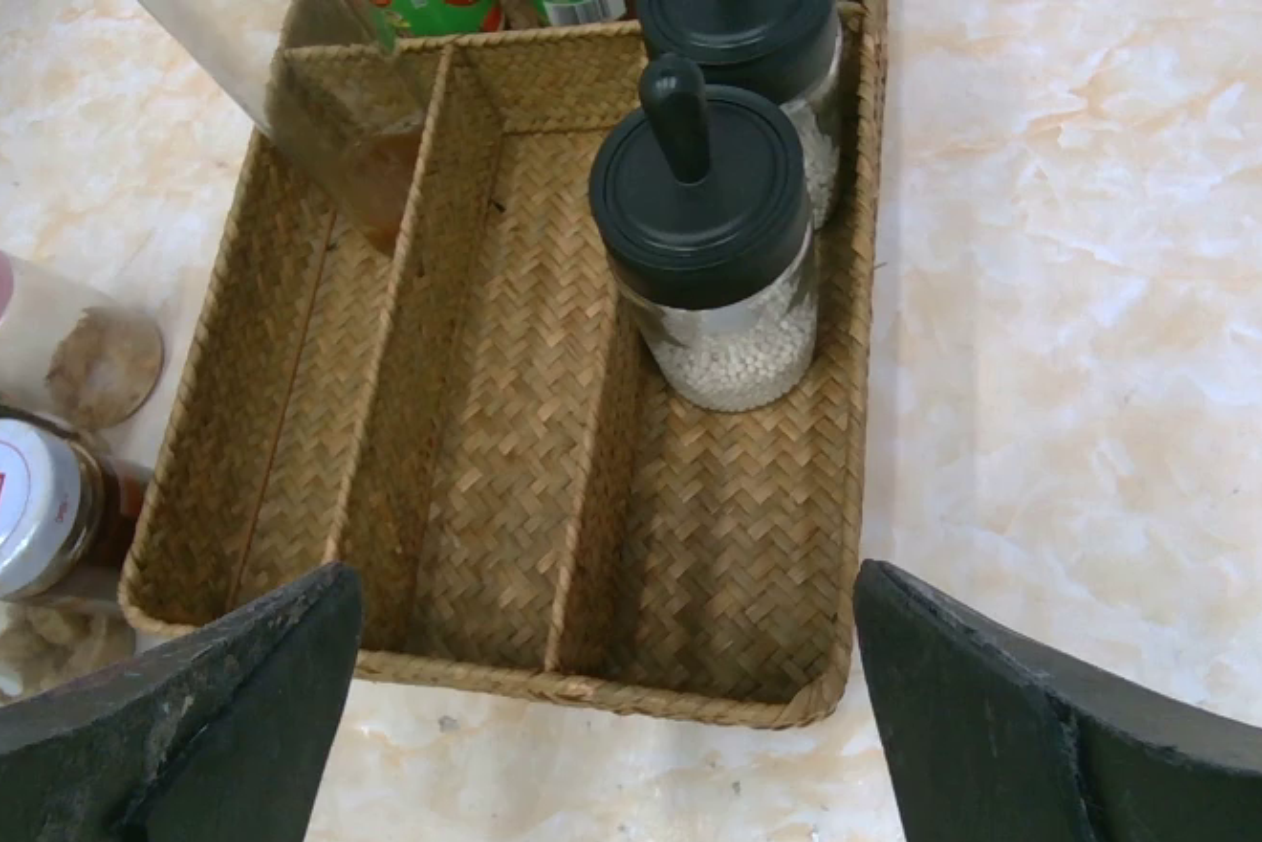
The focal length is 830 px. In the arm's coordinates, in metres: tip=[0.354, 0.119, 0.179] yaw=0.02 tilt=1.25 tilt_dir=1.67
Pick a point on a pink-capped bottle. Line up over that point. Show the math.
Pink-capped bottle: at (46, 339)
Where the gripper would land: (721, 681)
Offset right in the picture ≈ -0.275 m
Offset up in the picture ≈ 0.142 m
Picture right, in the arm's axes = (cos(yaw), sin(yaw)) = (cos(0.02), sin(0.02)) = (1.000, 0.020)
Picture up, in the arm's axes = (-sin(yaw), cos(yaw)) = (-0.020, 1.000)
Move = offset right × picture right + offset up × picture up = -0.275 × (1.000, 0.020) + 0.142 × (-0.020, 1.000) = (-0.278, 0.136) m
Goal = tip + move = (0.354, 0.119) + (-0.278, 0.136) = (0.076, 0.255) m
Distance to move = √((-0.278)² + 0.136²) = 0.309 m
Lined up to begin with (within 0.02 m)? 0.309 ≥ 0.02, so no
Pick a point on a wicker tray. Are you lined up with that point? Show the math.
Wicker tray: at (435, 431)
Where the gripper would land: (721, 681)
Offset right in the picture ≈ -0.113 m
Offset up in the picture ≈ 0.102 m
Picture right, in the arm's axes = (cos(yaw), sin(yaw)) = (cos(0.02), sin(0.02)) = (1.000, 0.020)
Picture up, in the arm's axes = (-sin(yaw), cos(yaw)) = (-0.020, 1.000)
Move = offset right × picture right + offset up × picture up = -0.113 × (1.000, 0.020) + 0.102 × (-0.020, 1.000) = (-0.115, 0.100) m
Goal = tip + move = (0.354, 0.119) + (-0.115, 0.100) = (0.239, 0.219) m
Distance to move = √((-0.115)² + 0.100²) = 0.152 m
Lined up (within 0.02 m)? 0.152 ≥ 0.02, so no
